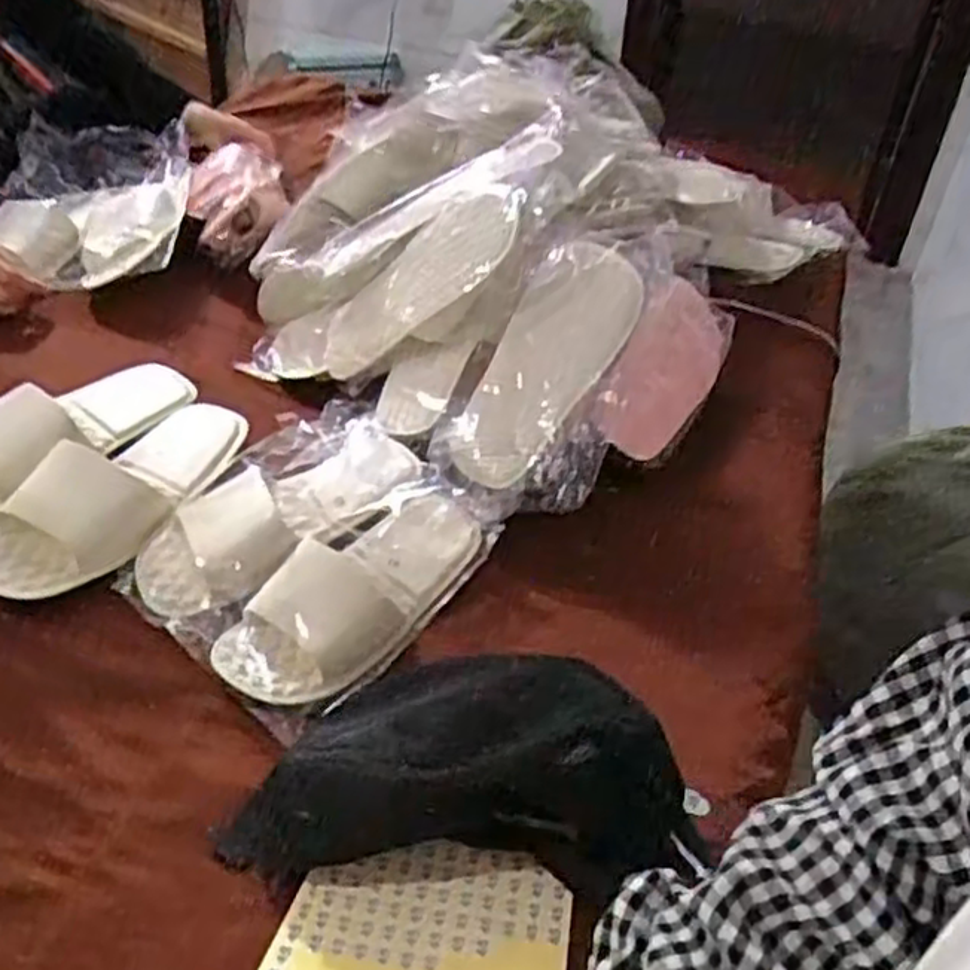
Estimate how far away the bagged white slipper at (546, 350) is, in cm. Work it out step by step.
Edges: (619, 252), (468, 480)
Actual span parallel to the image plane ≈ 24.3 cm
Span in the image = √((619 - 468)² + (480 - 252)²) = 273 px
Focal length ≈ 960 px
Depth = focal length × actual span / span in the image = 960 × 24.3 / 273 = 85.5 cm
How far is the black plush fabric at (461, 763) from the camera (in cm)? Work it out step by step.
Edges: (218, 832), (707, 863)
Actual span parallel to the image plane ≈ 32.3 cm
Span in the image = √((707 - 218)² + (863 - 832)²) = 490 px
Depth = focal length × actual span / span in the image = 960 × 32.3 / 490 = 63.3 cm
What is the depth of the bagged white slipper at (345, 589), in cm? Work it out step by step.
Edges: (437, 492), (253, 700)
Actual span parallel to the image plane ≈ 21.8 cm
Span in the image = √((437 - 253)² + (700 - 492)²) = 278 px
Depth = focal length × actual span / span in the image = 960 × 21.8 / 278 = 75.3 cm
